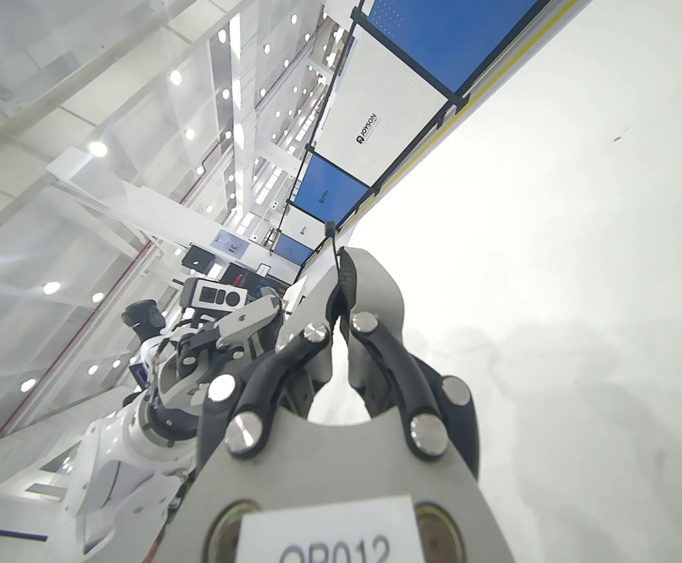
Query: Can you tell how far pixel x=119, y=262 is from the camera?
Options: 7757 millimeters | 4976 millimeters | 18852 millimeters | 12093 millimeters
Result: 4976 millimeters
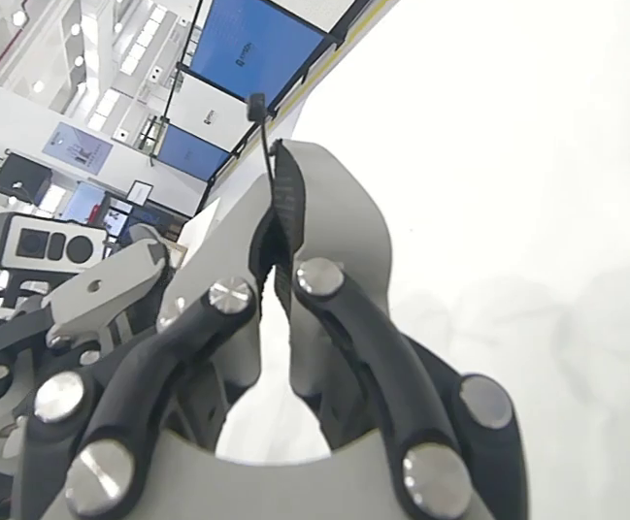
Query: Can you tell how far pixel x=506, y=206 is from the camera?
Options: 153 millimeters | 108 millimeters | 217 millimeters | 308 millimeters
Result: 217 millimeters
